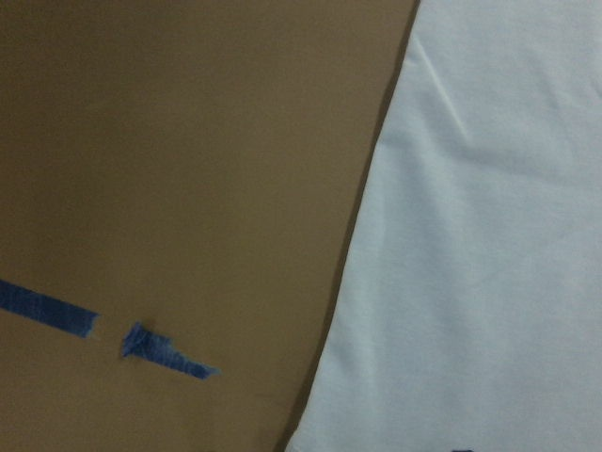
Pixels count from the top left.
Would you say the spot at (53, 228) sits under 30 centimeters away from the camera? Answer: Yes
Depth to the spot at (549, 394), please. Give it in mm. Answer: 156 millimeters
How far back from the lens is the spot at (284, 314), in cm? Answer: 16.0 centimeters
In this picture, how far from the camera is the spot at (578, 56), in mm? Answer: 159 millimeters
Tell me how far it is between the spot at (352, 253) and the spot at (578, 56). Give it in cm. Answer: 11.0 centimeters
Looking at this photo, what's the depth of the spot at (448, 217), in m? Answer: 0.159 meters
